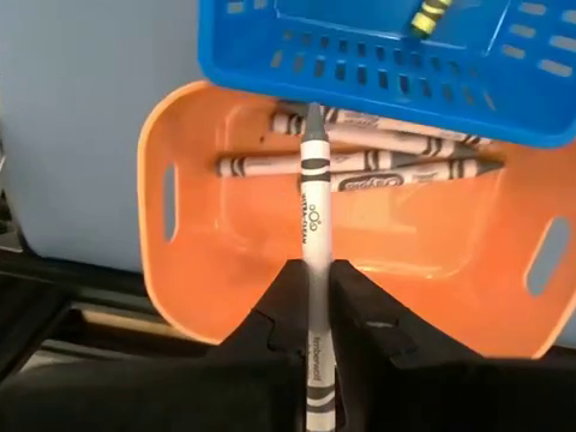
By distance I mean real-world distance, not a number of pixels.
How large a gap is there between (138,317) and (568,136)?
22.4 centimetres

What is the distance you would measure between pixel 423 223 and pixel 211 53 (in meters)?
0.128

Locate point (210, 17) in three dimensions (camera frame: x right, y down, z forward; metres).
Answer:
(-0.021, -0.054, 0.105)

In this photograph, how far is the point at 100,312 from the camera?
235 mm

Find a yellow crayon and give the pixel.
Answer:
(427, 18)

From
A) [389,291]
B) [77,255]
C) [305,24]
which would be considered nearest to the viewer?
[305,24]

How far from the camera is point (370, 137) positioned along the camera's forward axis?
0.543 feet

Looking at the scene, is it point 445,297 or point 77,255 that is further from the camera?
point 77,255

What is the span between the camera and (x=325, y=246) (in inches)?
3.94

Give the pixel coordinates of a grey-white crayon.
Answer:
[313, 180]

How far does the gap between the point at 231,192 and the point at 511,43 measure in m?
0.129

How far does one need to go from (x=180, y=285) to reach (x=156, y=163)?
5.5 centimetres

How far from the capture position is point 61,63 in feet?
0.561

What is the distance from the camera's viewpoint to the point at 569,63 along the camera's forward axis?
113mm

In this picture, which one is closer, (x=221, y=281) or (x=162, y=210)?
(x=162, y=210)

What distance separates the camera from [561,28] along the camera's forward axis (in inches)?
4.61

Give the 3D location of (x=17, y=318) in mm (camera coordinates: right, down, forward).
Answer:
(-143, 54, 203)

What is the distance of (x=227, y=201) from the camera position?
0.627 feet

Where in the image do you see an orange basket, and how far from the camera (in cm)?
[204, 157], 17.1 cm

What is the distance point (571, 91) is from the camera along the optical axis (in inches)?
4.34
